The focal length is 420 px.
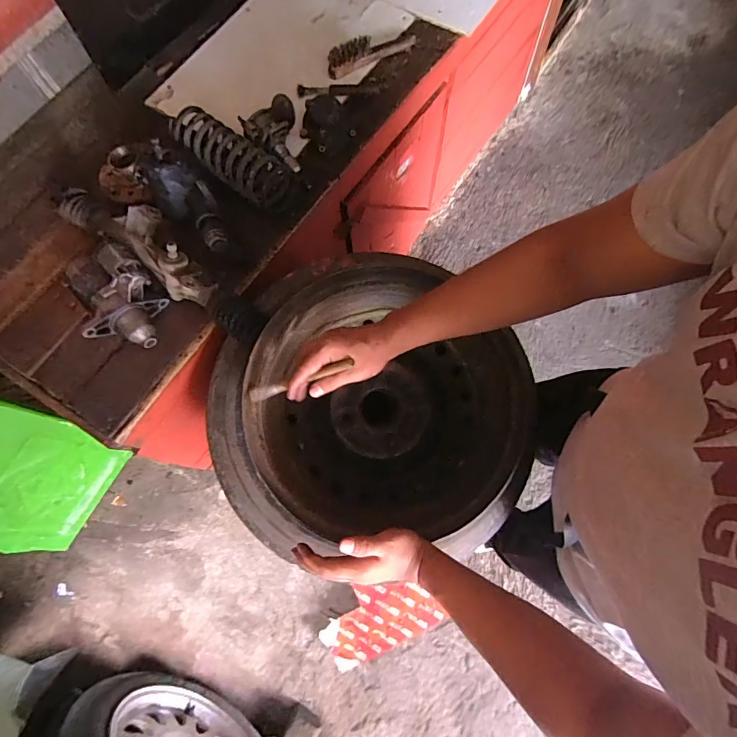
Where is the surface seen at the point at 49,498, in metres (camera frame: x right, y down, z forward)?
(-0.836, 0.341, 1.108)

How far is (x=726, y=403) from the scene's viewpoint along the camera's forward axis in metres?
0.242

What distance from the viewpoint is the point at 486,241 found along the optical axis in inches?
60.03

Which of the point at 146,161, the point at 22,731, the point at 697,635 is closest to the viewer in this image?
the point at 697,635

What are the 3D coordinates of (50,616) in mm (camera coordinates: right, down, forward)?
(-942, 732, 1253)

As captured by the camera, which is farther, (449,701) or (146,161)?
(449,701)

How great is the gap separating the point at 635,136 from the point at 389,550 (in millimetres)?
1849

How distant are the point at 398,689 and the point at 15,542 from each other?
1116mm

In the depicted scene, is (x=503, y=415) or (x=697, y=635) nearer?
(x=697, y=635)

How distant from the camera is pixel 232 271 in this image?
2.559ft

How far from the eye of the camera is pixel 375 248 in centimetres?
116.2

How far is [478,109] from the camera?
4.664ft

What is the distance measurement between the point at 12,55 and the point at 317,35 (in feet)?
1.966

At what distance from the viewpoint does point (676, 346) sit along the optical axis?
302 mm

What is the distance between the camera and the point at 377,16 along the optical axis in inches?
37.12

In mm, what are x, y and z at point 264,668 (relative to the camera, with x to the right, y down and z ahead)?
(-307, 887, 1254)

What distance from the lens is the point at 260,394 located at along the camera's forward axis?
559 mm

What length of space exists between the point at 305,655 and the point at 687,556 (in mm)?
1321

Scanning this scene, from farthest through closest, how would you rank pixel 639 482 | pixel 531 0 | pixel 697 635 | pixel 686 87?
pixel 686 87 > pixel 531 0 > pixel 639 482 > pixel 697 635

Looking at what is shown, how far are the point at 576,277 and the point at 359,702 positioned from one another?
4.520 ft

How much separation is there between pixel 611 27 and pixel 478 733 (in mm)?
2601

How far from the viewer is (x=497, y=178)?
158.8 centimetres

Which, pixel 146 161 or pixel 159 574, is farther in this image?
pixel 159 574
